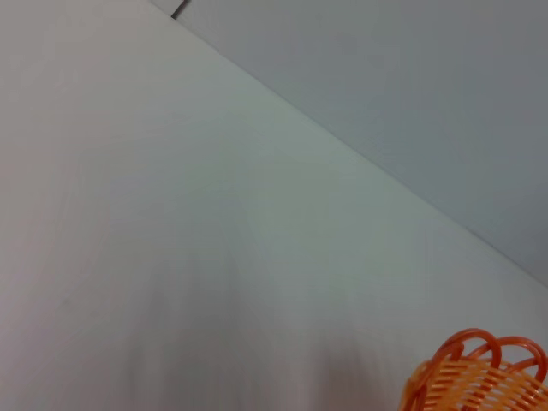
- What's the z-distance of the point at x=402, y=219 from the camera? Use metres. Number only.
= 0.442
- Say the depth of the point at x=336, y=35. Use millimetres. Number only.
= 363
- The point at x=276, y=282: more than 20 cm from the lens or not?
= Yes.
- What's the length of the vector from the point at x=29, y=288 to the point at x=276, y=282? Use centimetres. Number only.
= 12.7
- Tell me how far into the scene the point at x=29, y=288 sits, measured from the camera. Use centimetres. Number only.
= 17.0
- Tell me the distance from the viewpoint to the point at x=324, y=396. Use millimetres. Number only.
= 246
